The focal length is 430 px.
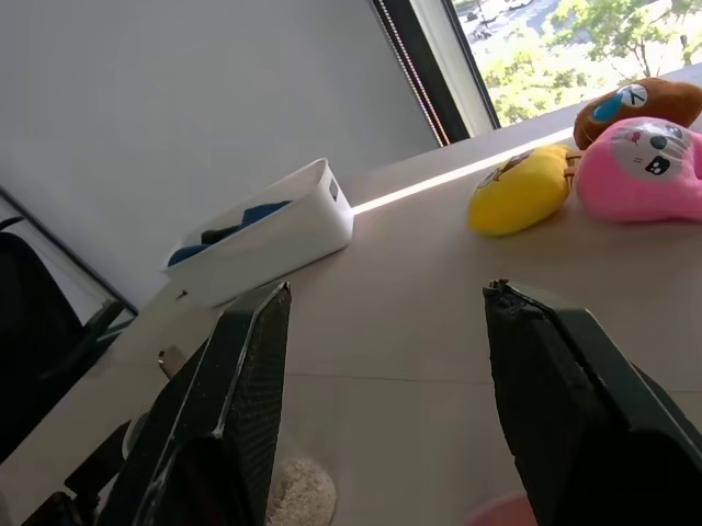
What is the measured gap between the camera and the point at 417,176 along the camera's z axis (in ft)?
1.931

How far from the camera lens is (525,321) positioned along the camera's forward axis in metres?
0.076

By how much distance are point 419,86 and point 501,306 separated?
76.7 cm

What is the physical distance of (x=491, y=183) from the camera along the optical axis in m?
0.352

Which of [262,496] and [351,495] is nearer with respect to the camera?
[262,496]

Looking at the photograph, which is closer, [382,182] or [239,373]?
[239,373]

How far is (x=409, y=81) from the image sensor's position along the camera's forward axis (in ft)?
2.557

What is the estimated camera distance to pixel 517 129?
0.524m

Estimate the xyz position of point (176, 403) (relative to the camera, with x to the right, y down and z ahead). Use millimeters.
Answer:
(-24, 20, 62)

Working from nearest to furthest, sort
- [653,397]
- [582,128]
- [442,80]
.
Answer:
[653,397] → [582,128] → [442,80]

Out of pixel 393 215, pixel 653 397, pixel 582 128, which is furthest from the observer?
pixel 393 215

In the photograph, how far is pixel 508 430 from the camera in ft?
0.281

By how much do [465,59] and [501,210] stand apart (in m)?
0.618

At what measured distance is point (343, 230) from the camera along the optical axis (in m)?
0.524

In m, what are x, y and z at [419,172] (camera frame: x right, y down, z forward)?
(0.103, -0.127, 0.598)

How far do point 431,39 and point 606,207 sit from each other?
0.599 metres

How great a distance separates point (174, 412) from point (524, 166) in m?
0.332

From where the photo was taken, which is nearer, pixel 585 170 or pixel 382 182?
pixel 585 170

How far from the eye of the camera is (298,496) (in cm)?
27.1

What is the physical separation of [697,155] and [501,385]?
26.4 cm

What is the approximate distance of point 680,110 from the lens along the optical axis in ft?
0.970

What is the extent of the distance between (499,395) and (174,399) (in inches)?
2.56

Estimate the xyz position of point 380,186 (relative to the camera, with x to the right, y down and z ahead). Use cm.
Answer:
(5.1, -11.5, 63.8)
